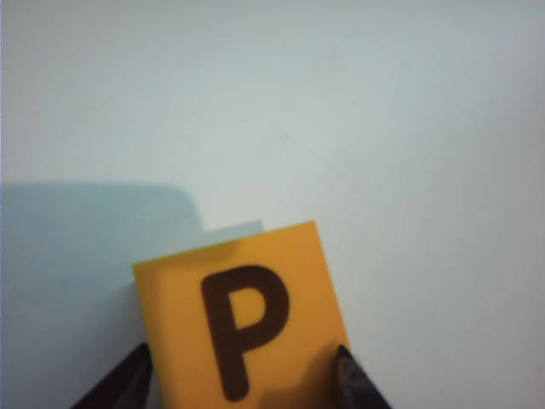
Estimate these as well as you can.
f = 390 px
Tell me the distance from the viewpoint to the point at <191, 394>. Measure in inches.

The point at <191, 394> sits about 3.6 in away.

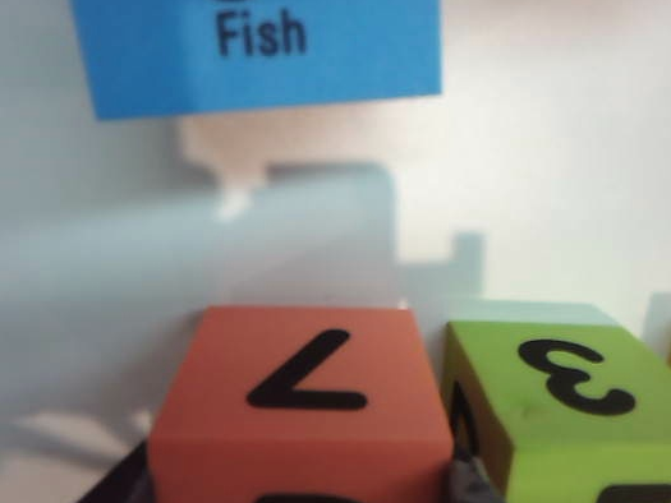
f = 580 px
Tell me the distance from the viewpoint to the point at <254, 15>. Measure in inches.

The point at <254, 15> sits about 3.1 in away.

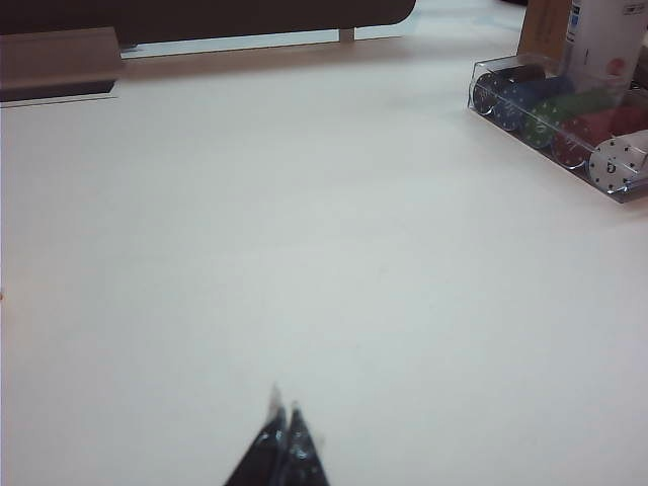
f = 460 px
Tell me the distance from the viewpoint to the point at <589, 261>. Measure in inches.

The point at <589, 261> sits about 11.9 in away.

